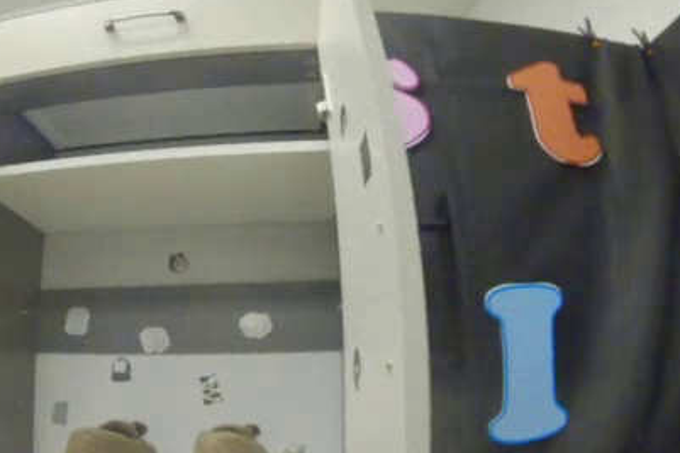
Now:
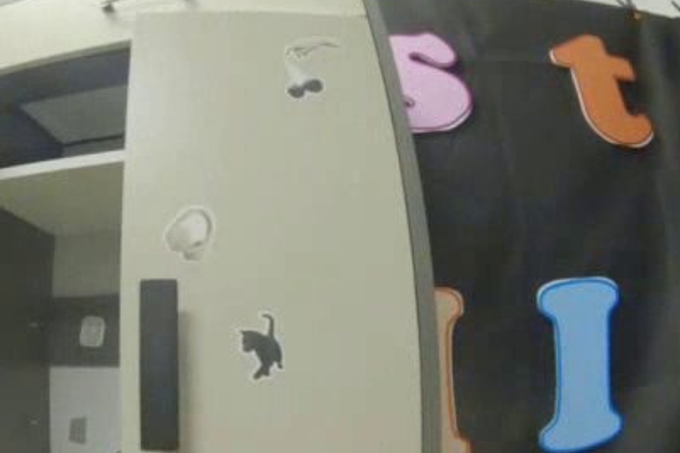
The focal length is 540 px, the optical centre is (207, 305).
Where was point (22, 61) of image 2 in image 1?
[30, 71]
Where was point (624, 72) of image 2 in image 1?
[578, 96]
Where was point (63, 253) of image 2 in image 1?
[53, 249]
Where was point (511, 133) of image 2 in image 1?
[465, 151]
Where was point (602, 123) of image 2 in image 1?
[553, 143]
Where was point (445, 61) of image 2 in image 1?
[408, 85]
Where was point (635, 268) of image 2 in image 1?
[578, 275]
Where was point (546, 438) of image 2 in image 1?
[494, 430]
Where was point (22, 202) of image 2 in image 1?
[23, 199]
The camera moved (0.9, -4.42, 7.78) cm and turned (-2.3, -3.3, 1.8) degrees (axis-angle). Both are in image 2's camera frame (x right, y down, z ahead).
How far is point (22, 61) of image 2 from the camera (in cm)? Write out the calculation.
In image 1: (30, 71)
Lens distortion: too large to triangulate
Estimated depth ≈ 59.2 cm
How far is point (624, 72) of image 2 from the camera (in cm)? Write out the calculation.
In image 1: (578, 96)
Lens distortion: too large to triangulate
Estimated depth ≈ 72.7 cm
